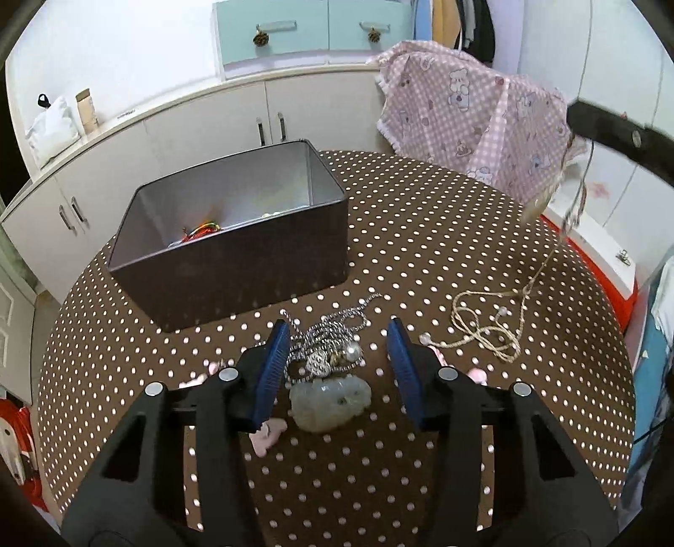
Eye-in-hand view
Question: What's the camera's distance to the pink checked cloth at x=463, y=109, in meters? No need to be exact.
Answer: 0.58 meters

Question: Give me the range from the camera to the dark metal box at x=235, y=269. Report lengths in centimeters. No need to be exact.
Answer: 13 centimeters

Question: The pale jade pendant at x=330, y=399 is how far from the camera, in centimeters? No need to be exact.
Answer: 12 centimeters

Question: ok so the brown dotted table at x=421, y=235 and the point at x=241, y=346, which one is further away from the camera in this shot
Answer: the brown dotted table at x=421, y=235

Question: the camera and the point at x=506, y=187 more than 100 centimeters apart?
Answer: no

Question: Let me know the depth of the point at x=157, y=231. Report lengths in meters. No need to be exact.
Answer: 0.18 meters

